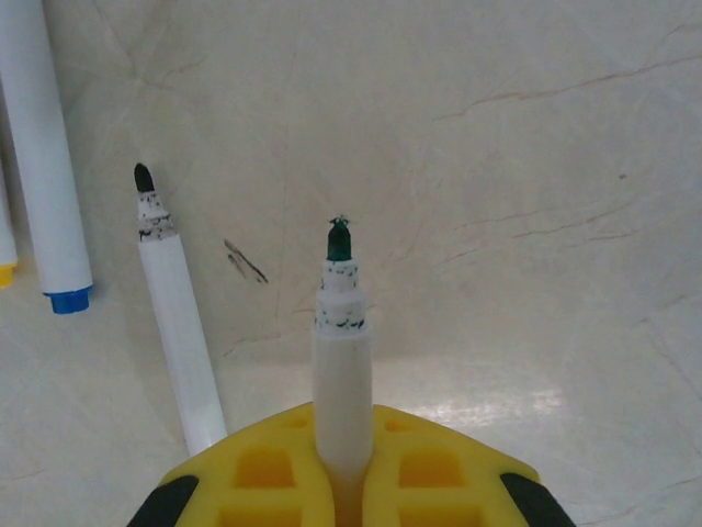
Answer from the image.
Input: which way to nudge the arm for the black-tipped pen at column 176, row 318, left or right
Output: left
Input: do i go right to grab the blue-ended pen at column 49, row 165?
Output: no
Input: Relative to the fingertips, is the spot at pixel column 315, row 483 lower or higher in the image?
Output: lower
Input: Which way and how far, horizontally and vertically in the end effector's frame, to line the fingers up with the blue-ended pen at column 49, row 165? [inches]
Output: left 2.6 in; up 2.0 in
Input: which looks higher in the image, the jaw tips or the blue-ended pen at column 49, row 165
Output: the blue-ended pen at column 49, row 165
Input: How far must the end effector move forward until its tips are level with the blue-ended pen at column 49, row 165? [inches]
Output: 1.1 in
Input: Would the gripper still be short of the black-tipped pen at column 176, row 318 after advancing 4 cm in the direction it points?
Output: no
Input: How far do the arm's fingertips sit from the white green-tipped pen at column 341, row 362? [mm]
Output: 39 mm
